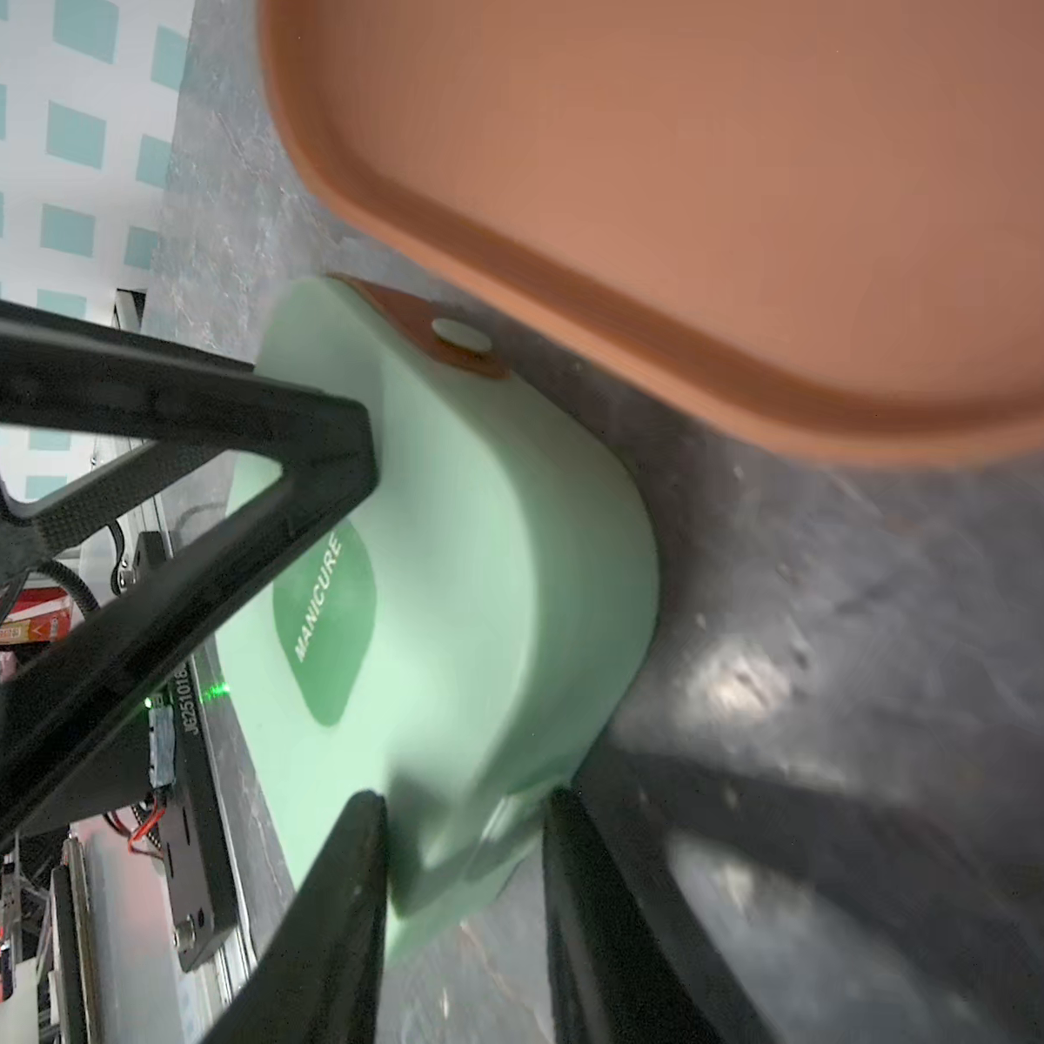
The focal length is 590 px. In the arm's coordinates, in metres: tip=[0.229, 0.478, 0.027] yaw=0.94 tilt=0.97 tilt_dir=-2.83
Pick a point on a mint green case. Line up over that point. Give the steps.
Mint green case: pixel (433, 661)
Spot straight below the gripper: (473, 842)
Offset right in the picture: about -0.001 m
Offset up in the picture: about 0.028 m
Picture right, in the arm's axes = (cos(yaw), sin(yaw)) = (cos(0.94), sin(0.94)) = (0.590, 0.808)
Picture up, in the arm's axes = (-sin(yaw), cos(yaw)) = (-0.808, 0.590)
Move = offset right * picture right + offset up * picture up = -0.001 * (0.590, 0.808) + 0.028 * (-0.808, 0.590) = (-0.023, 0.016) m
Goal = tip + move = (0.229, 0.478) + (-0.023, 0.016) = (0.206, 0.494) m
Distance to move = sqrt((-0.023)^2 + 0.016^2) = 0.028 m
Already lined up (within 0.02 m)? 0.028 >= 0.02, so no
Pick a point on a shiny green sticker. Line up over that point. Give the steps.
Shiny green sticker: pixel (323, 592)
Spot straight below the gripper: (473, 842)
Offset right in the picture: about -0.037 m
Offset up in the picture: about 0.035 m
Picture right, in the arm's axes = (cos(yaw), sin(yaw)) = (cos(0.94), sin(0.94)) = (0.590, 0.808)
Picture up, in the arm's axes = (-sin(yaw), cos(yaw)) = (-0.808, 0.590)
Move = offset right * picture right + offset up * picture up = -0.037 * (0.590, 0.808) + 0.035 * (-0.808, 0.590) = (-0.050, -0.009) m
Goal = tip + move = (0.229, 0.478) + (-0.050, -0.009) = (0.179, 0.469) m
Distance to move = sqrt((-0.050)^2 + (-0.009)^2) = 0.051 m
Already lined up (within 0.02 m)? 0.051 >= 0.02, so no
